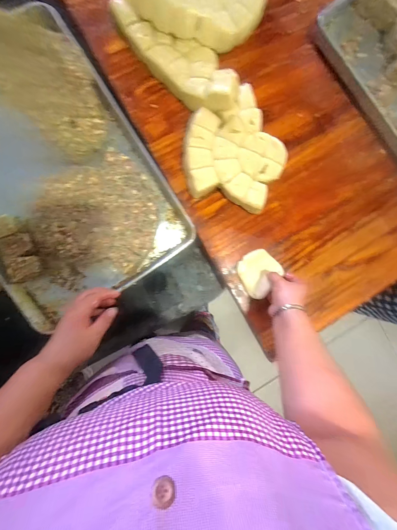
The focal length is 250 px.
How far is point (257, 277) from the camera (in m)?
0.554
